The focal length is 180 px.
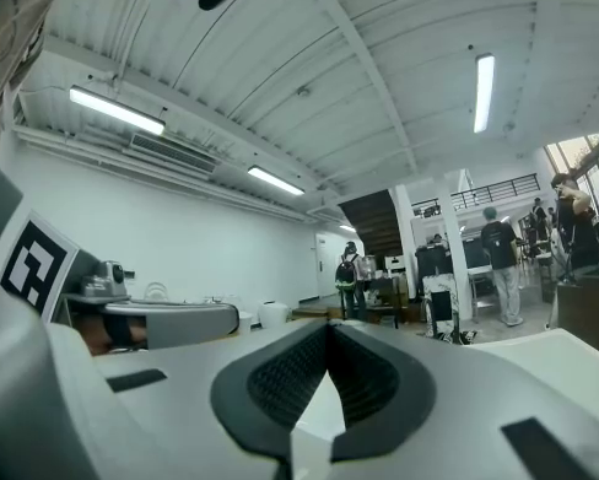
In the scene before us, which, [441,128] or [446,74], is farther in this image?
[441,128]

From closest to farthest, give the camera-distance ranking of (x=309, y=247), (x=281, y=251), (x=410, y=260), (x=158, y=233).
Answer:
(x=158, y=233) → (x=410, y=260) → (x=281, y=251) → (x=309, y=247)

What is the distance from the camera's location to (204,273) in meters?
3.084

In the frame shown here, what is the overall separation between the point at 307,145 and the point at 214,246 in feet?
7.708

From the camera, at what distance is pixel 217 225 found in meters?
3.396

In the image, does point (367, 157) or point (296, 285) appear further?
point (296, 285)

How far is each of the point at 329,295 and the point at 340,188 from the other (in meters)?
3.241

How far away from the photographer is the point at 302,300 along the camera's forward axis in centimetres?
471.0

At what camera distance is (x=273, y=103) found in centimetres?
176.1

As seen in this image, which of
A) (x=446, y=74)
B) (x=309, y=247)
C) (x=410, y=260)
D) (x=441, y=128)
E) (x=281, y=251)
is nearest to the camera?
(x=446, y=74)

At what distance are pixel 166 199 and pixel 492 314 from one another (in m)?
5.480

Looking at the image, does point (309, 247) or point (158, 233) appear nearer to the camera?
point (158, 233)

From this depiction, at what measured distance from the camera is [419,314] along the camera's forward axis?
265.7 cm

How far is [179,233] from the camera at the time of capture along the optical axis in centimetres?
287.0

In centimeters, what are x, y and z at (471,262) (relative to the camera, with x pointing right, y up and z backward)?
(286.8, -44.1, -233.5)

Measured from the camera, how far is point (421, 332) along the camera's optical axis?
7.210 feet

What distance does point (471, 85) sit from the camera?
3.657 ft

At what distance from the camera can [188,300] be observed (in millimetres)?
2801

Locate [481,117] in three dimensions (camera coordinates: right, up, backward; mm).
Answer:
(2003, 1370, -1207)

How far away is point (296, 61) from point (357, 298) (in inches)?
121.22

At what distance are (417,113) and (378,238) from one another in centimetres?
351.0

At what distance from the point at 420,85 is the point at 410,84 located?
126 mm

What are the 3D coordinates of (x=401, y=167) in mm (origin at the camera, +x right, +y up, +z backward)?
(1907, 1362, -2991)
